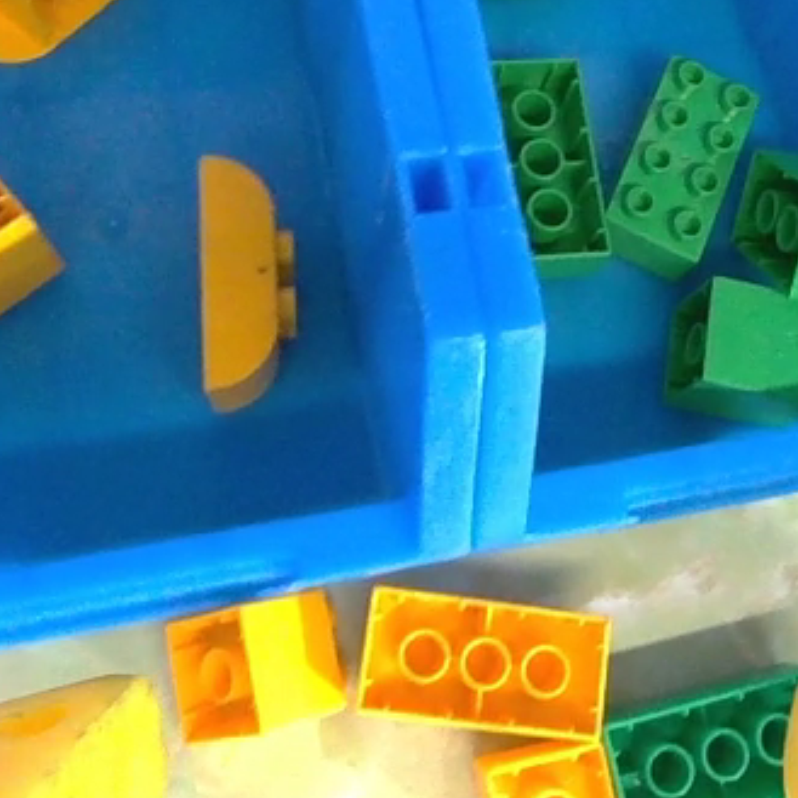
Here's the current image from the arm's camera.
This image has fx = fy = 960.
Distance from the fingertips to the green brick: 0.19 m.
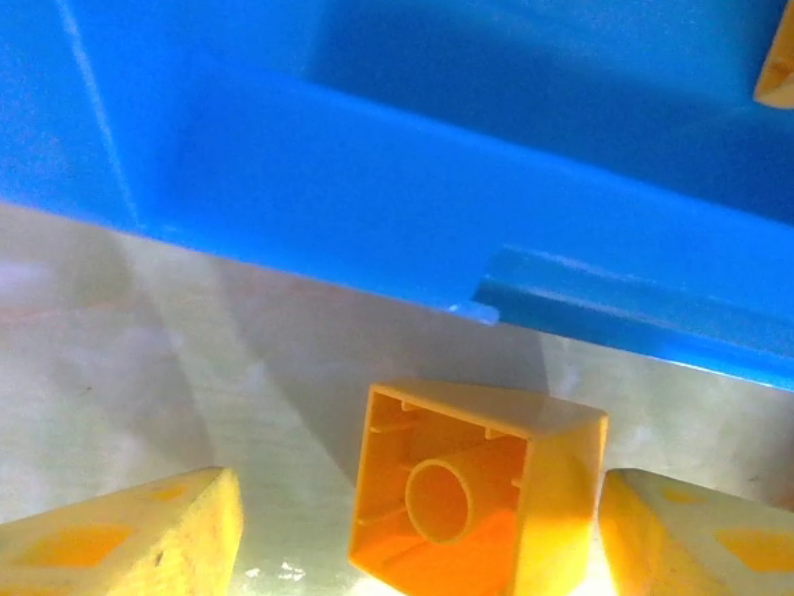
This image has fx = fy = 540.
Distance from the fingertips to the blue tray near (388, 147): 0.07 m.
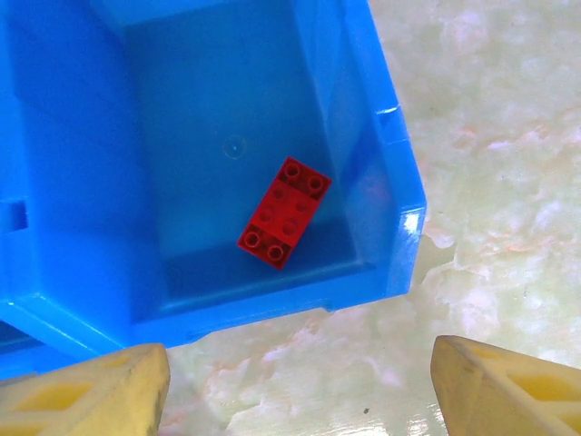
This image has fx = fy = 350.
Distance from the fingertips to the tray near (386, 182): 0.07 m.
